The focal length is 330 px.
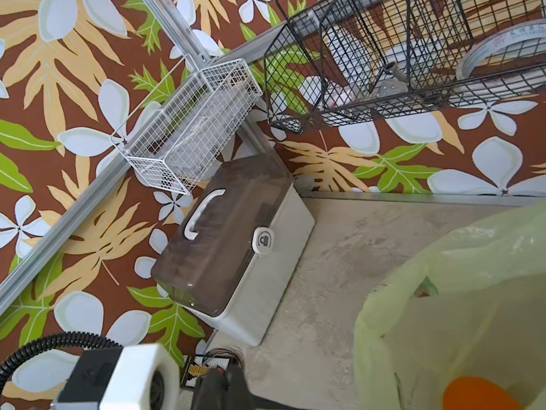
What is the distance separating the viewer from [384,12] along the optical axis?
488 millimetres

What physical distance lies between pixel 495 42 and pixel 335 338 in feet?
1.483

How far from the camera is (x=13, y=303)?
20.37 inches

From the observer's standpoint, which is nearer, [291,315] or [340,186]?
[291,315]

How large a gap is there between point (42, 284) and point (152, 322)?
0.247 metres

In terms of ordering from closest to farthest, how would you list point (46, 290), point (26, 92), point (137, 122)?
point (26, 92)
point (46, 290)
point (137, 122)

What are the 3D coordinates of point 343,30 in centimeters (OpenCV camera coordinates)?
(10.5, -25.6, 53.7)

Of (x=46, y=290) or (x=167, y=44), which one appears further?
(x=167, y=44)

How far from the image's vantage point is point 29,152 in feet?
1.710

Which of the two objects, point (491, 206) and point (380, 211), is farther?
point (380, 211)

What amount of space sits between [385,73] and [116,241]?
56.6 centimetres

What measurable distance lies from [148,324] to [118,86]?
0.485m

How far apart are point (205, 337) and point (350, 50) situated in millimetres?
670

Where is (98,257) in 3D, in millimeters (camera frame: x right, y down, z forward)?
(-356, 99, 618)

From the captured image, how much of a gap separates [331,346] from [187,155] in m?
0.404

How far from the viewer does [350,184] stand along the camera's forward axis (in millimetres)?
838

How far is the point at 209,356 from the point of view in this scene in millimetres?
700

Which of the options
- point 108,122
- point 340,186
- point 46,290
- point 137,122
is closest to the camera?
point 46,290

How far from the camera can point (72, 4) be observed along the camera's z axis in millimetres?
559

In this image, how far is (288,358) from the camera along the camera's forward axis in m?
0.620

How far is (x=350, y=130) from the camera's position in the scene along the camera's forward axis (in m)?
0.703

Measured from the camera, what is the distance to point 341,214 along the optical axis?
789mm

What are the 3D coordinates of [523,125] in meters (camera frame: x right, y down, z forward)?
(0.349, -0.106, 0.531)
